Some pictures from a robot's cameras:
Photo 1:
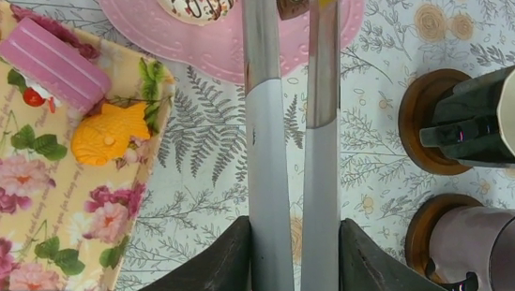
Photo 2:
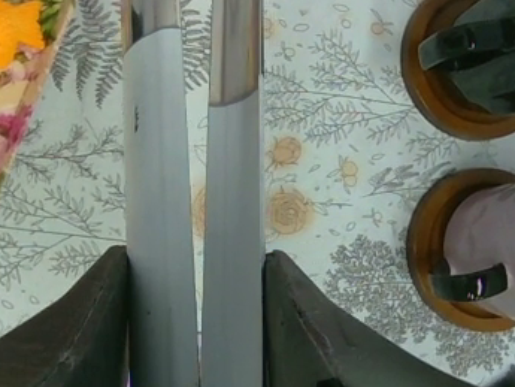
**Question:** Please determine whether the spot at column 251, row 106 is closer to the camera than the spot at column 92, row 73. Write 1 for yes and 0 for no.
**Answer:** 1

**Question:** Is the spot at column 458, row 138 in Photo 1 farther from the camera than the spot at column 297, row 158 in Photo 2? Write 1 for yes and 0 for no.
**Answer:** 0

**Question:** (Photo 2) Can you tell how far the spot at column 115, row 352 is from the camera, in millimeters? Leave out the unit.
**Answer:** 99

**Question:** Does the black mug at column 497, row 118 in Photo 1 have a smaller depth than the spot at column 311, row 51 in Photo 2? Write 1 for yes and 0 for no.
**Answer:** 1

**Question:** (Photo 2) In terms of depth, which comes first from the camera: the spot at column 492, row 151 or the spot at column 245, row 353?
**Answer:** spot at column 245, row 353

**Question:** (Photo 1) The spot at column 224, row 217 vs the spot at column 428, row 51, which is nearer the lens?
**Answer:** spot at column 224, row 217

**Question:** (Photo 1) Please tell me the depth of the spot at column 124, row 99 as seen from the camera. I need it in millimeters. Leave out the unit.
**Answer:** 334

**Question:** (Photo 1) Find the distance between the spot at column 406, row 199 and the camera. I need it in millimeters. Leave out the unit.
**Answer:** 394

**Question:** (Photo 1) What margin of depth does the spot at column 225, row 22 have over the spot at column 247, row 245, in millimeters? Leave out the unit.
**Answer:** 230

